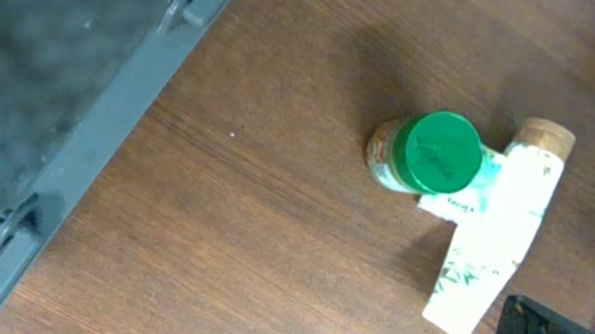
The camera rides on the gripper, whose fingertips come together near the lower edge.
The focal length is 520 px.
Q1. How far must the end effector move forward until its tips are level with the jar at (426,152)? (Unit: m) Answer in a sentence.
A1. Along the tool axis, the jar at (426,152) sits beyond the tool tip by 0.292 meters.

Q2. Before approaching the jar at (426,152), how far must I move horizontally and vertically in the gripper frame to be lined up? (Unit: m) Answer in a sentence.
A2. The in-plane displacement from the gripper axis to the jar at (426,152) amounts to 0.142 meters to the right and 0.112 meters down.

